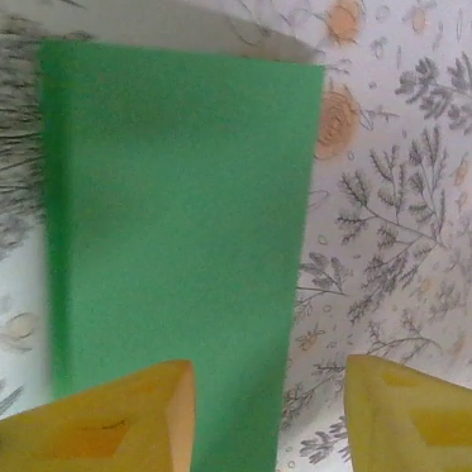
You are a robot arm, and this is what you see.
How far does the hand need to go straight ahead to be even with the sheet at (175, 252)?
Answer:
I'd say 0.053 metres.
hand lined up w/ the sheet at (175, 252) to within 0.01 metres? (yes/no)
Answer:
no
